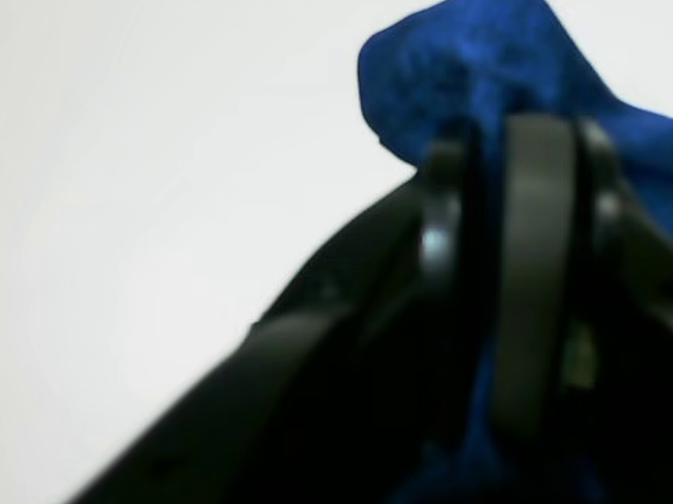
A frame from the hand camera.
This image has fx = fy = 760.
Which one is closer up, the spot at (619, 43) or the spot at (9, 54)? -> The spot at (619, 43)
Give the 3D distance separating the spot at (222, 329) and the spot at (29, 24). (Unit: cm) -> 13.3 centimetres
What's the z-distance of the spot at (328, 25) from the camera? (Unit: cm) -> 25.9 centimetres
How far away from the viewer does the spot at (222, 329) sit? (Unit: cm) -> 22.0 centimetres
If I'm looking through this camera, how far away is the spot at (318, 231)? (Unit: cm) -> 22.7 centimetres
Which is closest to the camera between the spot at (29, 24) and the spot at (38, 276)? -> The spot at (38, 276)
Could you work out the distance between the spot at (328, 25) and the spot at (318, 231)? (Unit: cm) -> 7.7 centimetres
